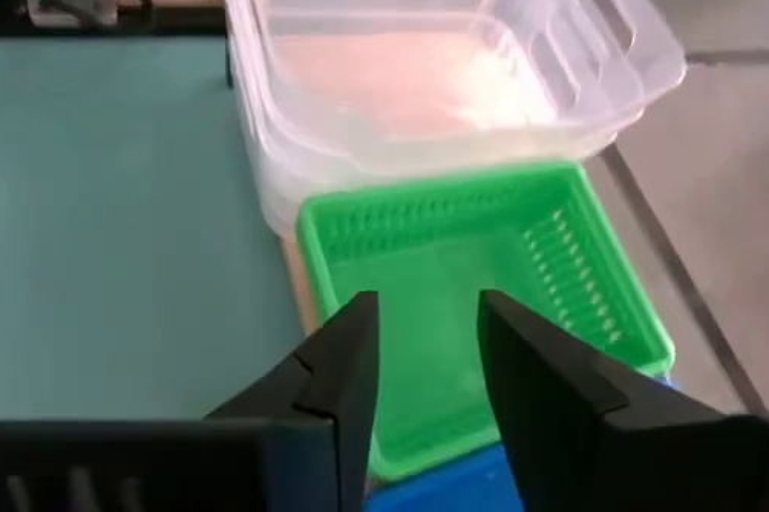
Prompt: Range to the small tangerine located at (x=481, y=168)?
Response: not visible

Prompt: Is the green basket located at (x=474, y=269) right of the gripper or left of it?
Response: right

